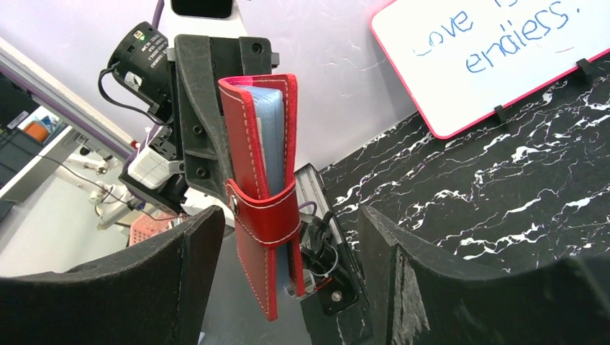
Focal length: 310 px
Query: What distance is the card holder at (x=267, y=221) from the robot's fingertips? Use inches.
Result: 1.1 inches.
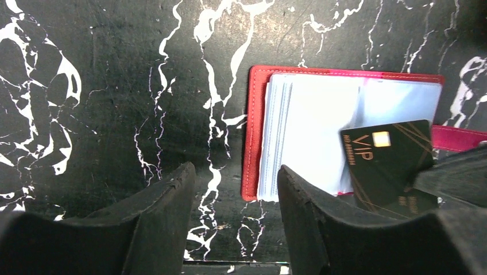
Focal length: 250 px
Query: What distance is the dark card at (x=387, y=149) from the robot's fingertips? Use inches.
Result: 4.2 inches.
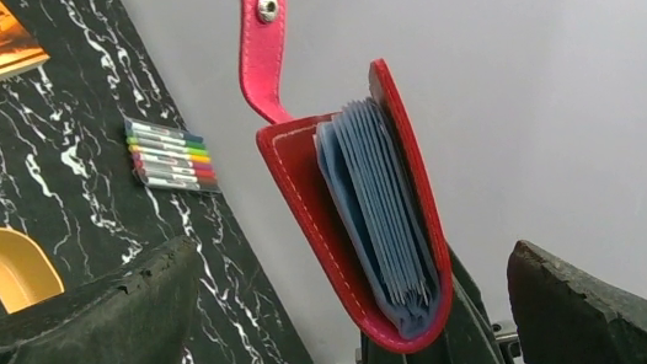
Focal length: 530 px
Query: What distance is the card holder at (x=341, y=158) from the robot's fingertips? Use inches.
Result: 1.0 inches.
